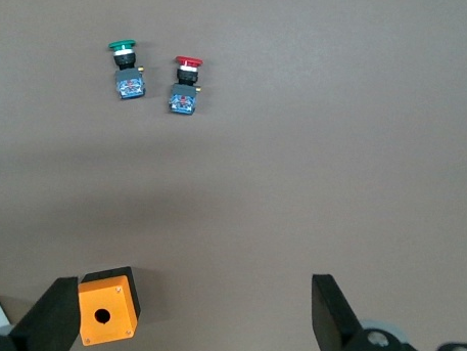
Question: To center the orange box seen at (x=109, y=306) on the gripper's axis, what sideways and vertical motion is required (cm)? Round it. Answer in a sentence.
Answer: In gripper coordinates, pointing the fingers straight at the orange box seen at (x=109, y=306) calls for a shift of 14 centimetres to the left and 21 centimetres down.

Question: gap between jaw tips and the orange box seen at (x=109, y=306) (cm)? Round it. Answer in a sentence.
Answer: Measured from the fingertips, the orange box seen at (x=109, y=306) is 44 centimetres away.

